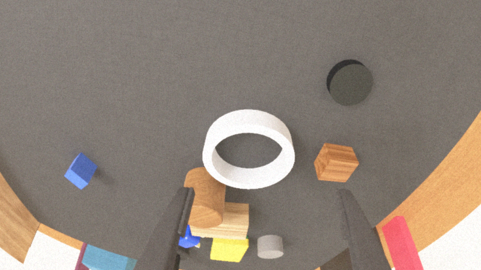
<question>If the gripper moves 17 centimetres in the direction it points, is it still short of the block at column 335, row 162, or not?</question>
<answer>no</answer>
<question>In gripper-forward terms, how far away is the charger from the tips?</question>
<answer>7.9 centimetres</answer>
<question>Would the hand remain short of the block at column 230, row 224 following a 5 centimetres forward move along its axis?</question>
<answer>yes</answer>
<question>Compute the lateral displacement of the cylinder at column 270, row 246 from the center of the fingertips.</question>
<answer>0.9 centimetres to the right</answer>
